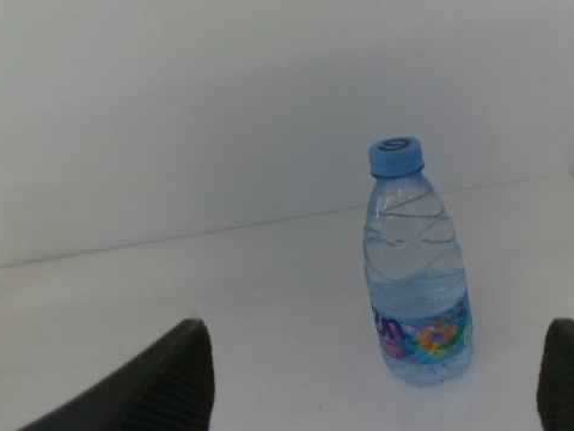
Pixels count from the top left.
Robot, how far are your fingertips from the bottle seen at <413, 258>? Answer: approx. 21.5 cm
